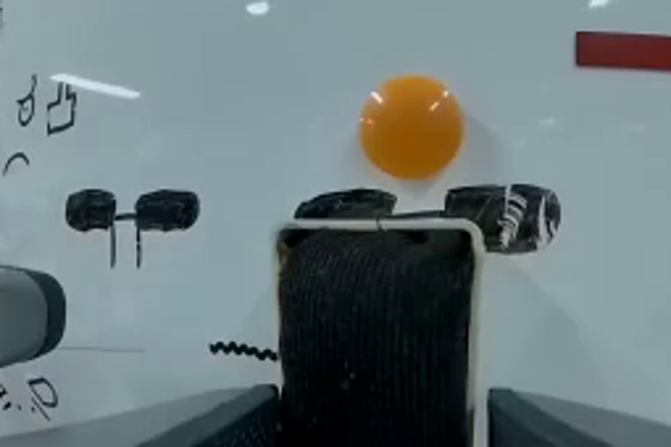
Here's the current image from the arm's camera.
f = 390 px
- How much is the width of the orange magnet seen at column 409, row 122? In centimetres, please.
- Approximately 2.9 centimeters
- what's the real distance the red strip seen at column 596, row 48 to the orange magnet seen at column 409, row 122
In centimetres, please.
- Approximately 6.0 centimeters
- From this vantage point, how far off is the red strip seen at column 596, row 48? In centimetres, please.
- Approximately 10.3 centimeters
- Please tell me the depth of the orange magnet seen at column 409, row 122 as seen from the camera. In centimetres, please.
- Approximately 10.8 centimeters
